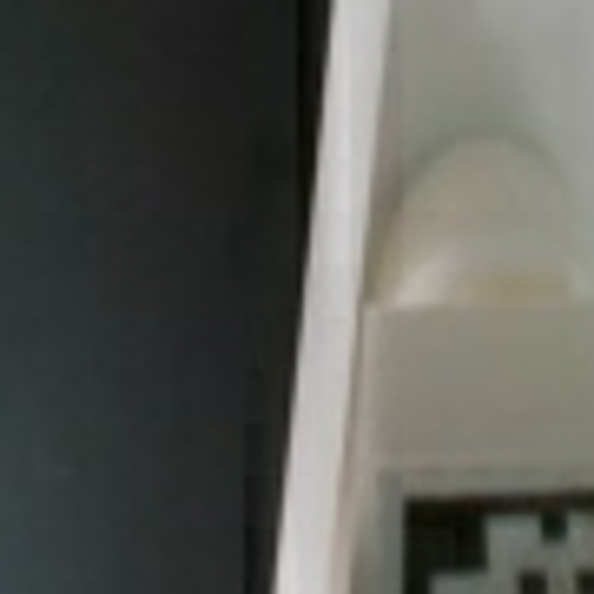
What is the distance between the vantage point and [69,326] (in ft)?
0.54

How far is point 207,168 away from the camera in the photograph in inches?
6.24

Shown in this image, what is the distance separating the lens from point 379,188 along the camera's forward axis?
154 millimetres

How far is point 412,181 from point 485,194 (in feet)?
0.04

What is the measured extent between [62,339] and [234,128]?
0.03 meters

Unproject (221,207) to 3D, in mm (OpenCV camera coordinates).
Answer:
(-11, -8, 159)

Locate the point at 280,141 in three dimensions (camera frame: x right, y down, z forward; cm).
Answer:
(-0.2, -1.3, 15.6)

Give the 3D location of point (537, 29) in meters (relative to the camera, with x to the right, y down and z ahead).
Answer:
(0.034, -0.022, 0.146)

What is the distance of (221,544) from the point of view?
170 mm

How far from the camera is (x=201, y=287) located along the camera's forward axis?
0.16m

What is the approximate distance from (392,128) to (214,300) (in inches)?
1.24

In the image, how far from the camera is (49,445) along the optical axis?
17.0cm

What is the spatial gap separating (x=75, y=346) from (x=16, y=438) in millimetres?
13

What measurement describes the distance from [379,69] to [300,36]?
12 millimetres

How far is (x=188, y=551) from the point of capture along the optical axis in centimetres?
17.1

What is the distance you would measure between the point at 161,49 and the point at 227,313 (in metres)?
0.02

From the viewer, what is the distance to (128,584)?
17.3 centimetres

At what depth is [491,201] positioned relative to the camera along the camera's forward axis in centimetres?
14.1
